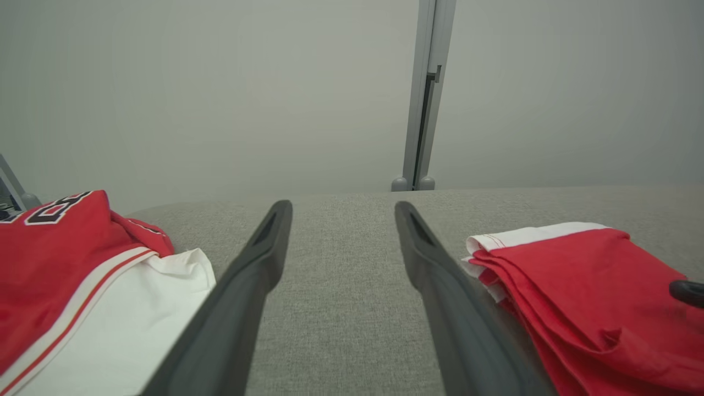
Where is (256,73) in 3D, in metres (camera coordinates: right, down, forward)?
(-0.191, -0.239, 0.546)

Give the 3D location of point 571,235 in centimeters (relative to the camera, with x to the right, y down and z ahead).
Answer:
(17.4, 3.5, 20.5)

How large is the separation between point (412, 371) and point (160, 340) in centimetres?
18.1

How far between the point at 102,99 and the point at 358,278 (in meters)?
0.681

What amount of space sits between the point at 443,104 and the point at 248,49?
421mm

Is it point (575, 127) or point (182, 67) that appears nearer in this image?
point (182, 67)

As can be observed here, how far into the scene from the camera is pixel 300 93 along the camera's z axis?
0.568 meters

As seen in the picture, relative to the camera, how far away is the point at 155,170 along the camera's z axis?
649mm

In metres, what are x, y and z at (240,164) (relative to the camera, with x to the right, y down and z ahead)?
(-0.264, -0.063, 0.650)

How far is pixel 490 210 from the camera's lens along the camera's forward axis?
33.9cm

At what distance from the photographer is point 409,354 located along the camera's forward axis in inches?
7.22

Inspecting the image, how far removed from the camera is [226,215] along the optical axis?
1.162ft

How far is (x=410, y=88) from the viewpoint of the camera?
571 millimetres

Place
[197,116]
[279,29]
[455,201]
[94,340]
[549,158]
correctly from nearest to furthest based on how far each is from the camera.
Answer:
[94,340]
[455,201]
[279,29]
[197,116]
[549,158]

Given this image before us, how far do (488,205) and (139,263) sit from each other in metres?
0.389

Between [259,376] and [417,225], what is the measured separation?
6.42 inches

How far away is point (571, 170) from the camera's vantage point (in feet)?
2.230

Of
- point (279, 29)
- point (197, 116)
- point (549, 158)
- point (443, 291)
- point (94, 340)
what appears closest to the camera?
point (443, 291)

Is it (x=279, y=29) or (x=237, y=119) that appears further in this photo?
(x=237, y=119)

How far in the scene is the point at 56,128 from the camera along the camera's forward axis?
1.913 ft

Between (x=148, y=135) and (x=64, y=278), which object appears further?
(x=148, y=135)

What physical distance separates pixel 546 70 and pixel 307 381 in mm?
698

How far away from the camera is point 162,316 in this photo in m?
0.208
